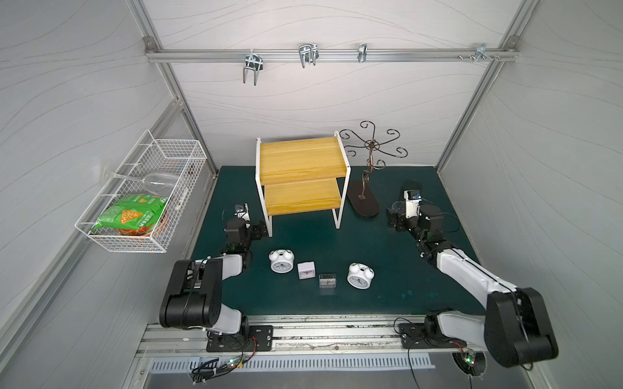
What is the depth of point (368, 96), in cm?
97.6
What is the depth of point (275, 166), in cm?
78.3
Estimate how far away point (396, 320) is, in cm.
74.7
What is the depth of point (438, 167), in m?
1.253
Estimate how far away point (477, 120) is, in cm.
99.6
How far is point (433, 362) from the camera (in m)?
0.711
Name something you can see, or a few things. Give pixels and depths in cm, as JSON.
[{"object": "white square alarm clock", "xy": [307, 270], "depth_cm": 84.2}, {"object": "clear wine glass", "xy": [161, 184], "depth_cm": 65.9}, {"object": "dark cup holder stand", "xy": [365, 198], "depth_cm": 109.6}, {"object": "green snack bag", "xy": [131, 211], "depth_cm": 55.5}, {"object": "white wire basket", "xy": [144, 201], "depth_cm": 59.0}]
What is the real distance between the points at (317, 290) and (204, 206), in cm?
67.2
